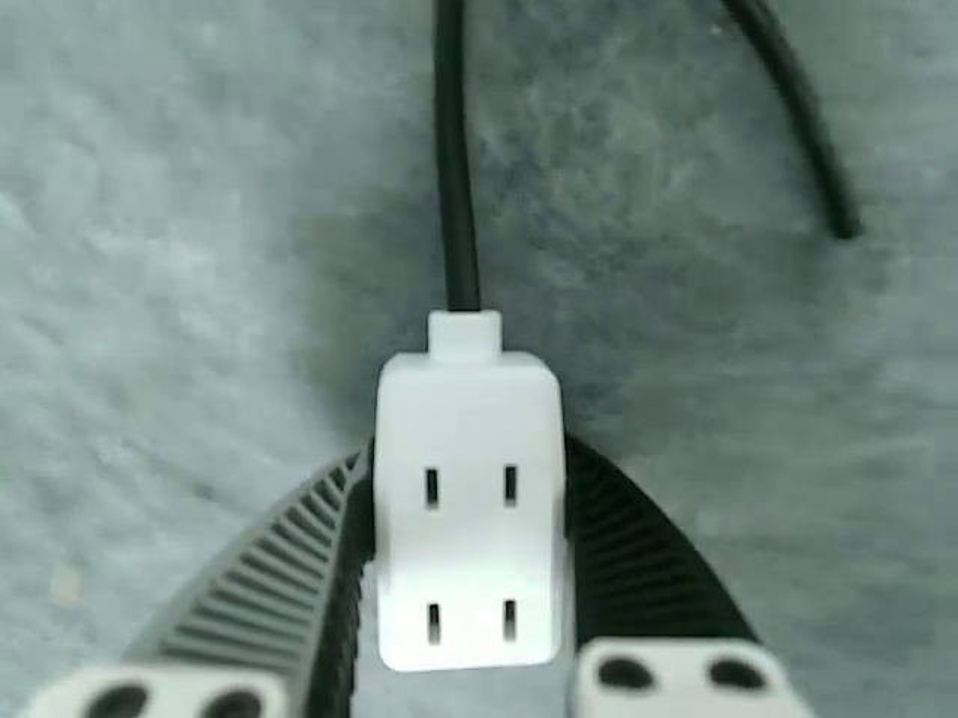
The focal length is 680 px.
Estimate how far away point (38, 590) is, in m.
0.124
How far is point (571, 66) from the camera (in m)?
0.094
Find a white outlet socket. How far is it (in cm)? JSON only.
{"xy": [467, 510], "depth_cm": 9.7}
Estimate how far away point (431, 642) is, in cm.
10.2
